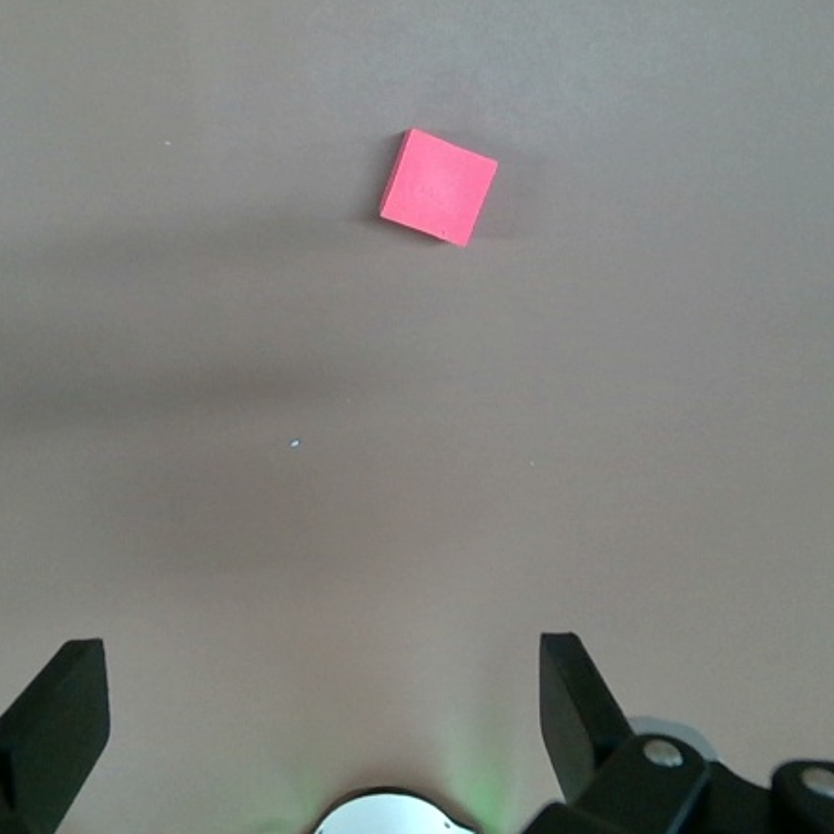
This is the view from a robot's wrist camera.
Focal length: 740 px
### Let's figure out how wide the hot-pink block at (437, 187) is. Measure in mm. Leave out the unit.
62

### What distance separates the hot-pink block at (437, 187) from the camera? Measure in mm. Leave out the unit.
485

